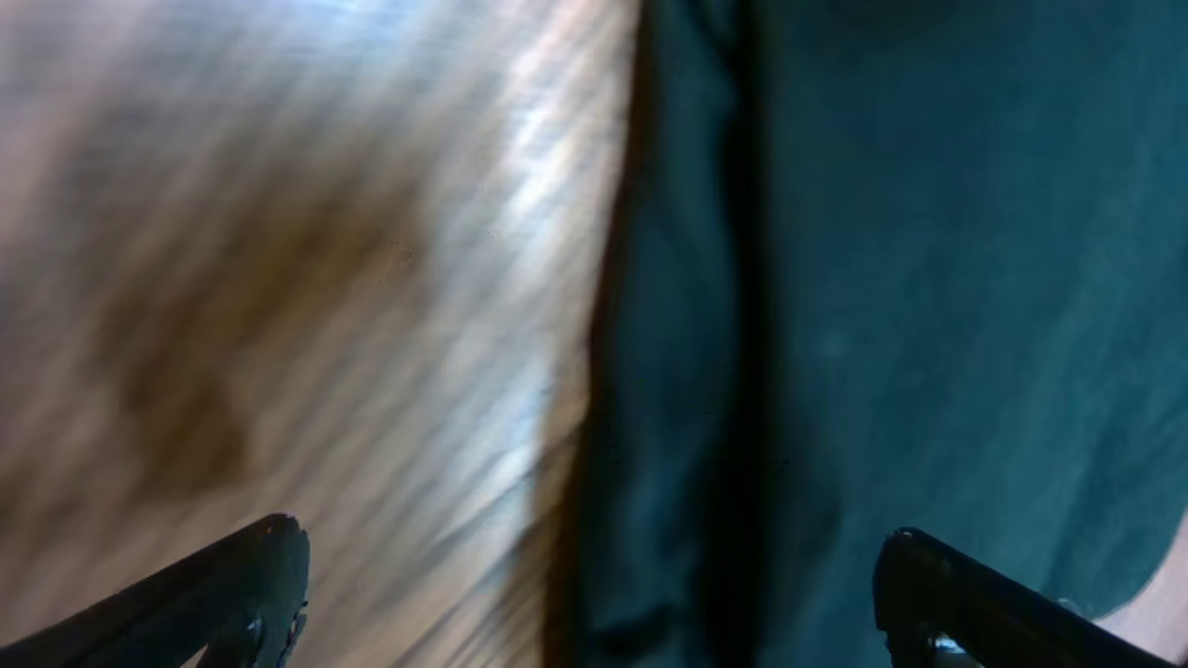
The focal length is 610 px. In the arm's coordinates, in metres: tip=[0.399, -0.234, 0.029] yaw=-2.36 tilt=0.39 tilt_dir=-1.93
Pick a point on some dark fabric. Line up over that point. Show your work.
Dark fabric: pixel (888, 353)
Going straight down, the gripper lands at: (531, 448)
Offset right in the picture ≈ 0.079 m
Offset up in the picture ≈ 0.017 m
Picture right, in the arm's axes = (cos(yaw), sin(yaw)) = (cos(-2.36), sin(-2.36)) = (-0.710, -0.704)
Picture up, in the arm's axes = (-sin(yaw), cos(yaw)) = (0.704, -0.710)
Move = offset right · picture right + offset up · picture up = 0.079 · (-0.710, -0.704) + 0.017 · (0.704, -0.710) = (-0.044, -0.068) m
Target = tip + move = (0.399, -0.234) + (-0.044, -0.068) = (0.355, -0.302) m
Length of the move = √((-0.044)² + (-0.068)²) = 0.081 m
Lined up before the move (within 0.02 m)? 0.081 ≥ 0.02, so no
